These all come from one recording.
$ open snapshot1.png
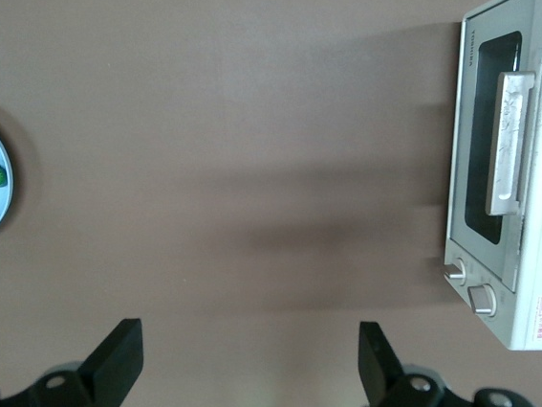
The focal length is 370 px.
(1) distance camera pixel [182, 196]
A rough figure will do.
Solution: 56 cm
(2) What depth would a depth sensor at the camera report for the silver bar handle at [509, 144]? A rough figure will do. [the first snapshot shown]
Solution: 34 cm
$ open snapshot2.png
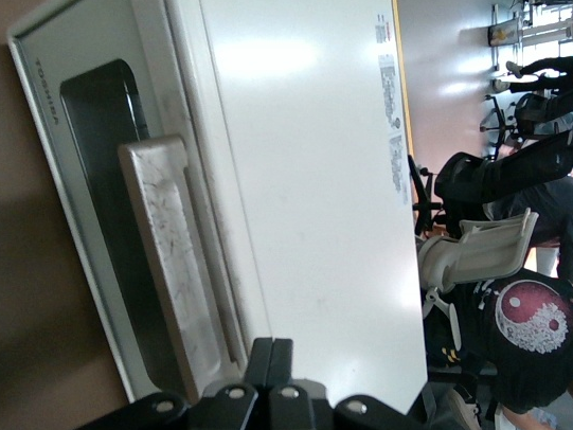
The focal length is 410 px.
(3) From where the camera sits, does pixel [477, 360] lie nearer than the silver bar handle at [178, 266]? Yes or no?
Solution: no
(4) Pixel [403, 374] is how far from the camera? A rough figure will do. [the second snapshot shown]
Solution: 34 cm
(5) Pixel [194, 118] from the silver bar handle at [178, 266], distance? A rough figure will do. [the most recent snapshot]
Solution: 7 cm
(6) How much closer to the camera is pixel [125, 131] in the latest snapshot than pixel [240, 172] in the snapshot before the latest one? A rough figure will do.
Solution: 32 cm
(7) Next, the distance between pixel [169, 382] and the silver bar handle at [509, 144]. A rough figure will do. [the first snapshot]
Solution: 62 cm
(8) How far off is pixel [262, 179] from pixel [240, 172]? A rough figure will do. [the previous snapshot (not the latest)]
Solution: 3 cm
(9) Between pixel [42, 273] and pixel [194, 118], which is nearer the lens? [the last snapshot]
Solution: pixel [194, 118]
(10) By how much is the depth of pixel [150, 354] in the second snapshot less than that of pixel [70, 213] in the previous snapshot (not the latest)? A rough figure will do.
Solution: 28 cm
